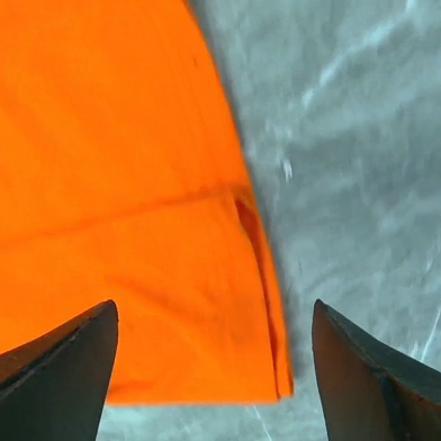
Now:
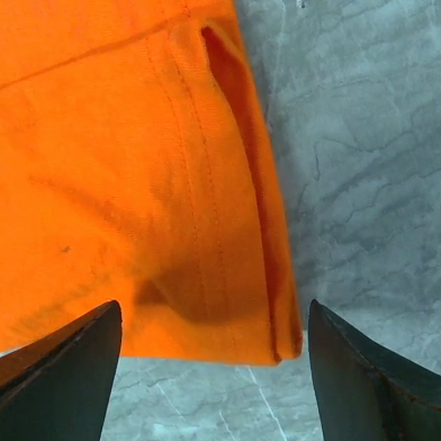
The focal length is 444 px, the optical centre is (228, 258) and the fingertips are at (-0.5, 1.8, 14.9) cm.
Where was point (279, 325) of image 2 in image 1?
[278, 375]
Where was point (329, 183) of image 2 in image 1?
[307, 280]
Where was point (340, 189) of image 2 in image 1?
[314, 284]
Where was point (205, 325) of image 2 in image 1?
[225, 374]
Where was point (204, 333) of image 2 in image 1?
[224, 380]
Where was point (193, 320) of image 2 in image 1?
[217, 371]
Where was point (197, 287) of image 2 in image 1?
[222, 349]
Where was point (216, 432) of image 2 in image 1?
out of view
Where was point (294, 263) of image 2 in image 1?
[287, 332]
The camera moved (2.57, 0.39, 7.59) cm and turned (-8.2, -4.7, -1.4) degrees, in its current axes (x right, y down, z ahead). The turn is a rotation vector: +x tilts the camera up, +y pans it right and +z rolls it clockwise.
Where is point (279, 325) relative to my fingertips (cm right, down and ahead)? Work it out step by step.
In image 1: (278, 375)
Lens distortion: small
Without the rotation = (278, 375) rotated by (8.2, 4.7, 1.4) degrees = (311, 312)
Disparity in x = 311 − 279 = 32 px
Pixels from centre = 311 − 228 = 83 px
Depth = (focal length × move right − pixels from centre × move ahead) ÷ disparity = (444 × 2.57 − 83 × 7.59) ÷ 32 = (1141.08 − 629.97) ÷ 32 = 511.11 ÷ 32 = 16.0 cm
Right of the camera = (x − centre x) × depth ÷ focal length = (279 − 228) × 16.0 ÷ 444 = 1.8 cm
Down from the camera = (y − centre y) × depth ÷ focal length = (325 − 258) × 16.0 ÷ 444 = 2.4 cm
From the fingertips = (right, down, depth) − fingertips = (1.8, 2.4, 16.0) − (-0.5, 1.8, 14.9) = (2.3, 0.6, 1.1) cm
Between the fingers? maybe
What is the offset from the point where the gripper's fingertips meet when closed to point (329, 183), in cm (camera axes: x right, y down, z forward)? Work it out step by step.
In image 1: (307, 280)
Lens distortion: small
Without the rotation = (307, 280) rotated by (8.2, 4.7, 1.4) degrees = (346, 219)
Disparity in y = 219 − 183 = 36 px
Pixels from centre = 219 − 258 = -39 px
Depth = (focal length × move down − pixels from centre × move ahead) ÷ disparity = (444 × 0.39 − (-39) × 7.59) ÷ 36 = (173.16 − (-296.01)) ÷ 36 = 469.17 ÷ 36 = 13.0 cm
Right of the camera = (x − centre x) × depth ÷ focal length = (329 − 228) × 13.0 ÷ 444 = 3.0 cm
Down from the camera = (y − centre y) × depth ÷ focal length = (183 − 258) × 13.0 ÷ 444 = -2.2 cm
From the fingertips = (right, down, depth) − fingertips = (3.0, -2.2, 13.0) − (-0.5, 1.8, 14.9) = (3.5, -4.0, -1.9) cm
Between the fingers? no
